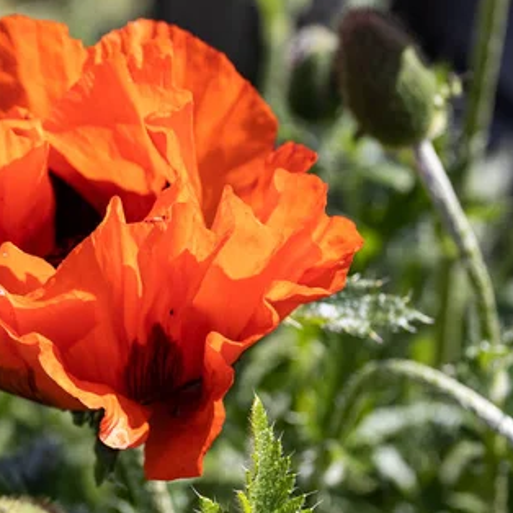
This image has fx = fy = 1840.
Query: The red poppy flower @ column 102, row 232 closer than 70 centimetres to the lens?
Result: Yes.
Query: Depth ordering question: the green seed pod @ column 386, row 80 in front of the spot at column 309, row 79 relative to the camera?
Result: Yes.
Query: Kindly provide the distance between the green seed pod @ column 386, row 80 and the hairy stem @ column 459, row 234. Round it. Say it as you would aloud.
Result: Four centimetres.
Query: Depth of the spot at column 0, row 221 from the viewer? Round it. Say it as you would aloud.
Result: Forty-one centimetres.
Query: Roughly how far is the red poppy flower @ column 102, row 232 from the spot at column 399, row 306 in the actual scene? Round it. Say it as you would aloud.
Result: Eight centimetres.
